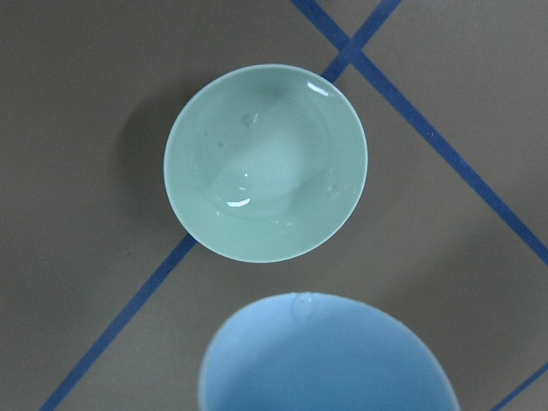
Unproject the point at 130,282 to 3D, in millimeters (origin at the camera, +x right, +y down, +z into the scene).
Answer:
(-107, 59, 294)

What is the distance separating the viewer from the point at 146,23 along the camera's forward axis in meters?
0.229

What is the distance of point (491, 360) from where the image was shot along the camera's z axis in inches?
15.09

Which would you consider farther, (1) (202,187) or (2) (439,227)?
(2) (439,227)

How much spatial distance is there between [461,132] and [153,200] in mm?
226

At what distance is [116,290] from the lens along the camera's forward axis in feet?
0.966

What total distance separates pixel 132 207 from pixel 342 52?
17.4 cm

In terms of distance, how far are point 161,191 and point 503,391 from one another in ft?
1.301

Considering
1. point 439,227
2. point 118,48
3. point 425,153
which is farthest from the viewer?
point 439,227

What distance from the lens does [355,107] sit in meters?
0.268

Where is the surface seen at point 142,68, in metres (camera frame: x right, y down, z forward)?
(-0.079, -0.082, 0.238)

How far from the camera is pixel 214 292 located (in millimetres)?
308

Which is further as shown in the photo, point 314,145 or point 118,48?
point 314,145

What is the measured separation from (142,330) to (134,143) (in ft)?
0.491

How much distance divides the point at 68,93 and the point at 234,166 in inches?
4.30

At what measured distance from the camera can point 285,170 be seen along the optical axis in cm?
27.3

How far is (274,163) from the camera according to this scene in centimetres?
27.0

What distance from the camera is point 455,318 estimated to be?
0.357m

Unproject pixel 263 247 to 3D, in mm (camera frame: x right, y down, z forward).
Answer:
(-7, 29, 265)

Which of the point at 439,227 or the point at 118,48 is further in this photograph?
the point at 439,227

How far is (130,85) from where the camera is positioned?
0.240 m

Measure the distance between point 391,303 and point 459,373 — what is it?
120mm

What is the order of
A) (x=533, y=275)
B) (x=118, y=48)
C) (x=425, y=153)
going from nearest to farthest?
(x=118, y=48) < (x=425, y=153) < (x=533, y=275)
